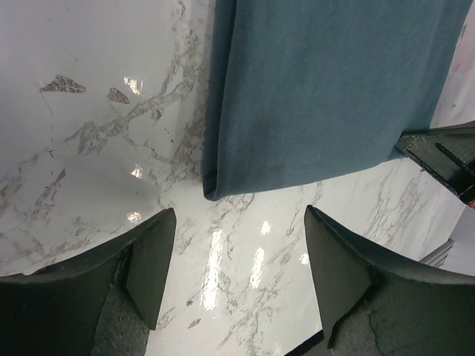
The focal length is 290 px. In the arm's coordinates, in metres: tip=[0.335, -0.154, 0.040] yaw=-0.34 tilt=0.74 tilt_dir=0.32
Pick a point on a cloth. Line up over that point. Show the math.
Cloth: pixel (319, 83)
Spot straight below the gripper: (217, 199)
Error right in the picture: about 0.071 m
Error up in the picture: about 0.058 m
Picture right, in the arm's axes = (cos(yaw), sin(yaw)) = (cos(-0.34), sin(-0.34)) = (0.943, -0.333)
Picture up, in the arm's axes = (-sin(yaw), cos(yaw)) = (0.333, 0.943)
Move = error right * picture right + error up * picture up = 0.071 * (0.943, -0.333) + 0.058 * (0.333, 0.943) = (0.086, 0.031) m
Goal = tip + move = (0.335, -0.154) + (0.086, 0.031) = (0.421, -0.123) m
Length of the move = sqrt(0.086^2 + 0.031^2) = 0.091 m
Already lined up (within 0.02 m)? 0.091 >= 0.02, so no
